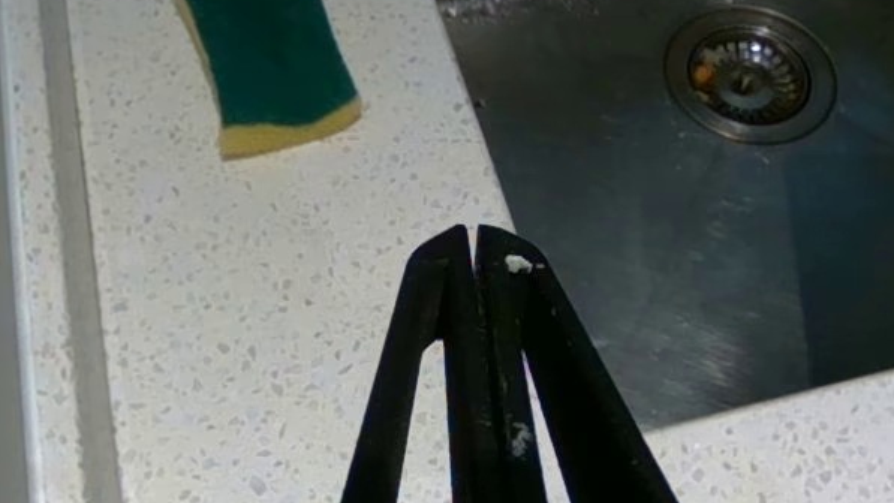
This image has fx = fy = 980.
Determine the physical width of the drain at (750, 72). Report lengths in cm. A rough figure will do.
It measures about 12cm.
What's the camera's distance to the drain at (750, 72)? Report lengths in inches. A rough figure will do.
Its depth is about 27in.
